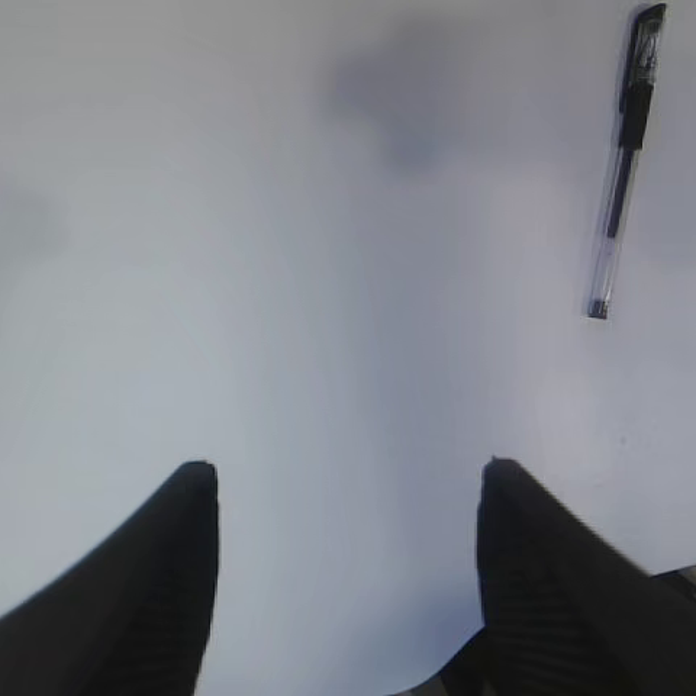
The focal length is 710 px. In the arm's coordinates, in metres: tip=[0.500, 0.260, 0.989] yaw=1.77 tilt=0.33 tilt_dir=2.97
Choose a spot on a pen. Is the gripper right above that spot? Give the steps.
Pen: at (634, 129)
Spot straight below the gripper: (287, 363)
Offset right in the picture ~ 0.165 m
Offset up in the picture ~ 0.111 m
Picture right, in the arm's axes = (cos(yaw), sin(yaw)) = (cos(1.77), sin(1.77)) = (-0.198, 0.980)
Picture up, in the arm's axes = (-sin(yaw), cos(yaw)) = (-0.980, -0.198)
Move = offset right * picture right + offset up * picture up = 0.165 * (-0.198, 0.980) + 0.111 * (-0.980, -0.198) = (-0.141, 0.140) m
New position = tip + move = (0.500, 0.260) + (-0.141, 0.140) = (0.359, 0.400) m
Length of the move = sqrt((-0.141)**2 + 0.140**2) = 0.199 m
Lined up (within 0.02 m)? 0.199 >= 0.02, so no
